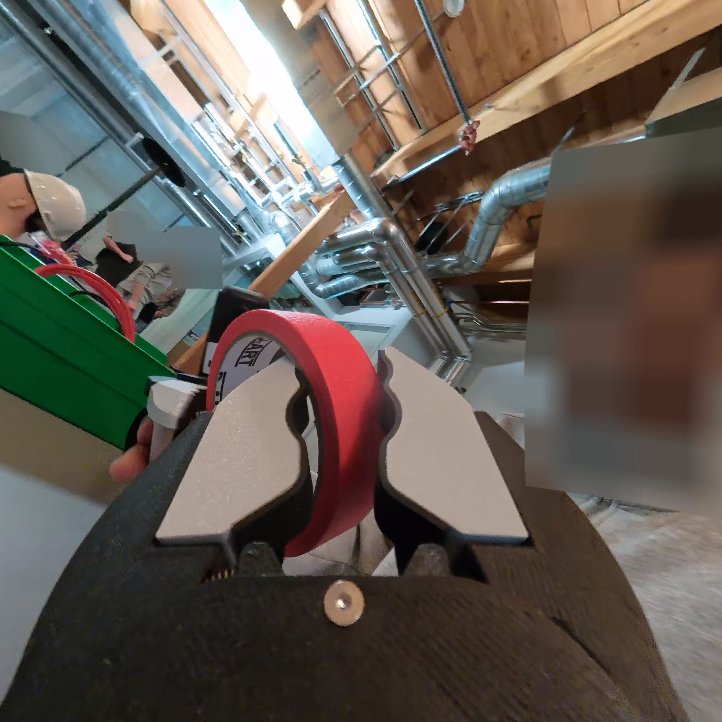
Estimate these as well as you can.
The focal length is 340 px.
Operator: Tell me which of the surface at <273, 97> and the surface at <68, 307> is more distant from the lens.
Robot: For the surface at <273, 97> versus the surface at <68, 307>, the deeper object is the surface at <273, 97>.
Operator: The surface at <411, 588> or the surface at <21, 4>: which one is nearer the camera?
Robot: In this photo, of the surface at <411, 588> and the surface at <21, 4>, the one closer to the camera is the surface at <411, 588>.
Operator: Distance of the surface at <332, 438> from the lens, in m?
Robot: The z-distance from the camera to the surface at <332, 438> is 0.10 m.
Operator: Where along the depth axis is the surface at <461, 364>, counting from the camera, in m?
Robot: From the lens, the surface at <461, 364> is about 3.40 m away.
Operator: Tell me the distance from the camera to the surface at <287, 268>. Report lengths in m.
Robot: The surface at <287, 268> lies at roughly 2.98 m from the camera.
